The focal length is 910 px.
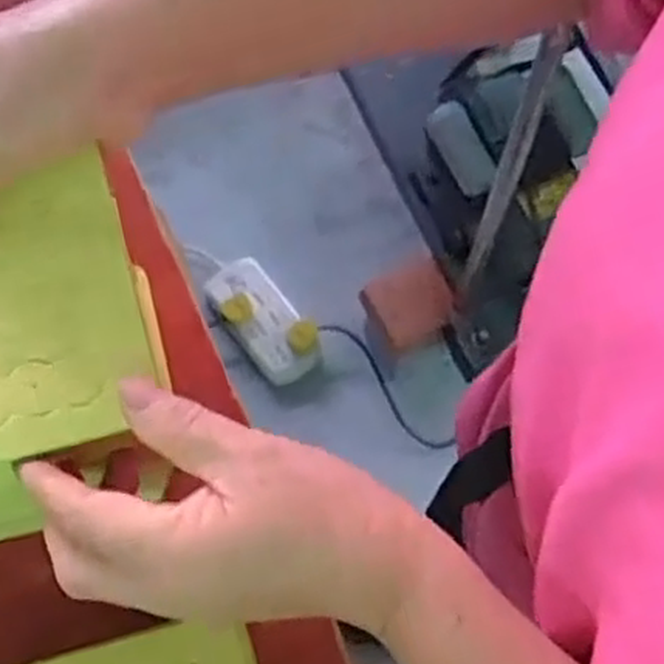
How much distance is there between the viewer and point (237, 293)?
1.419 meters

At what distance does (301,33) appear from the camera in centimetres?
38.0

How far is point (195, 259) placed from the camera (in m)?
1.418

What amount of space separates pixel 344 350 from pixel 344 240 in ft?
0.639

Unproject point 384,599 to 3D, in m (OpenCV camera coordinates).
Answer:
(0.018, 0.091, 0.306)

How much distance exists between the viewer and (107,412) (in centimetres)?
34.4

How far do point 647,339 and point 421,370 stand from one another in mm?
1138

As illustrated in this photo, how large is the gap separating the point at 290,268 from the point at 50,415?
1085 millimetres

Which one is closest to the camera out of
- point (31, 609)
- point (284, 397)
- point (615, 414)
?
point (615, 414)

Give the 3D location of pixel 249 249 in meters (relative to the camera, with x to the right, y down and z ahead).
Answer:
(-0.130, -0.127, 1.448)

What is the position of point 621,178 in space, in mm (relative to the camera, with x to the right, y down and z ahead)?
(92, -48, 312)

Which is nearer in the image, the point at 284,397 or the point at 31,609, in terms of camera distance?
the point at 31,609

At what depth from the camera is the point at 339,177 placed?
4.922ft

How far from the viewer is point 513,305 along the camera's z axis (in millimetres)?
1152

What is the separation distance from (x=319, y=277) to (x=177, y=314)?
36.98 inches

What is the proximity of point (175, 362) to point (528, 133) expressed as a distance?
52.2 cm

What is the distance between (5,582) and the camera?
422 millimetres

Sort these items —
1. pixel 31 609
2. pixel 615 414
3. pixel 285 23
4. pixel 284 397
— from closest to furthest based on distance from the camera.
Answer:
1. pixel 615 414
2. pixel 285 23
3. pixel 31 609
4. pixel 284 397

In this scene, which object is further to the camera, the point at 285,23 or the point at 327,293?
the point at 327,293

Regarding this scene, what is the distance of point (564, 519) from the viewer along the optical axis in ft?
0.999

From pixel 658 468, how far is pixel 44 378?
0.717 feet

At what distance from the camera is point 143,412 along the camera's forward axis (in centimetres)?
32.3

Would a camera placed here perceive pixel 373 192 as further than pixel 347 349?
Yes
